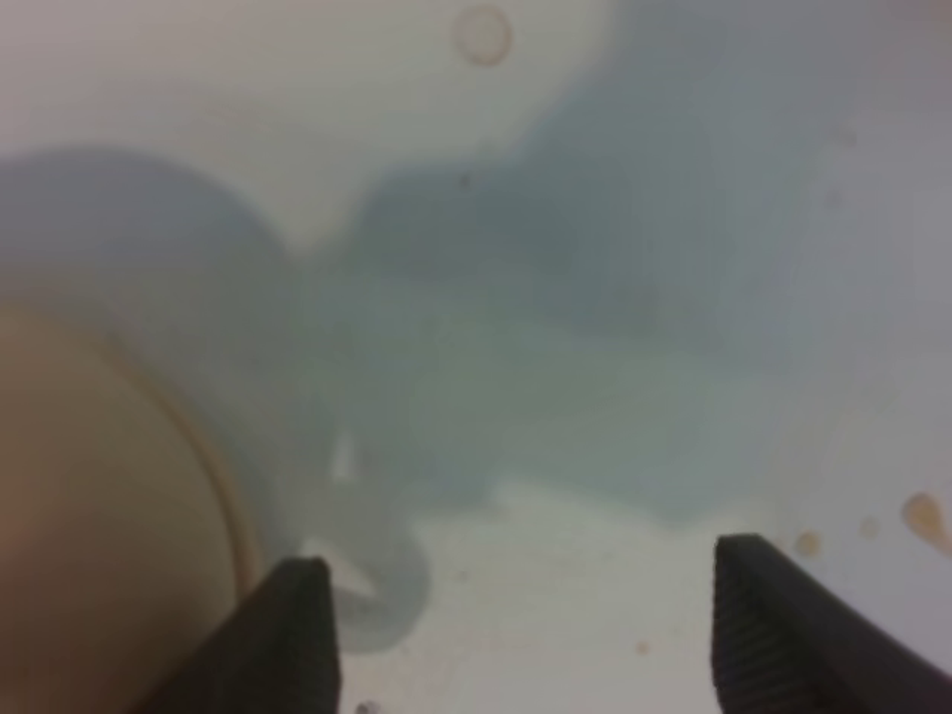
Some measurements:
Question: Whether the teapot at 89,507 is to the gripper's right. (yes/no)
Answer: No.

Question: the depth at the teapot at 89,507?
Answer: 153 millimetres.

